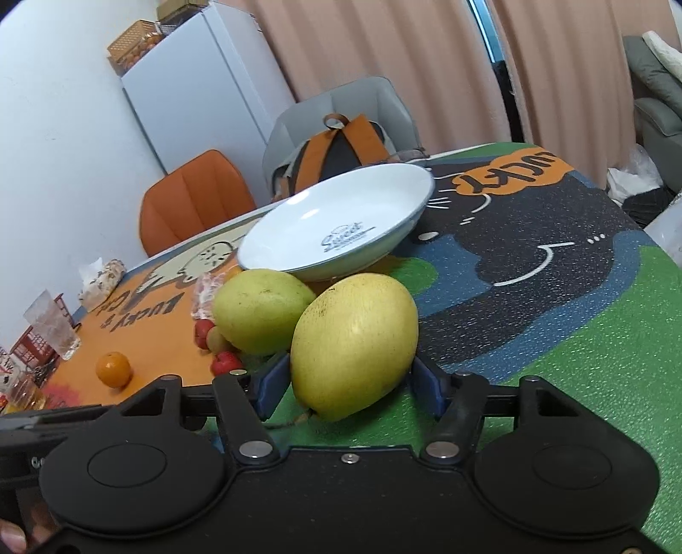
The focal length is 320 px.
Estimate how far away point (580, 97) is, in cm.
108.0
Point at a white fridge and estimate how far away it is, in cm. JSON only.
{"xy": [212, 85], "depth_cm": 93.0}
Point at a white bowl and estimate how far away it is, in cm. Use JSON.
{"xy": [332, 229], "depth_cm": 34.3}
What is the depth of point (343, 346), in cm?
11.8
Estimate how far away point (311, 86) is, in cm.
130.9
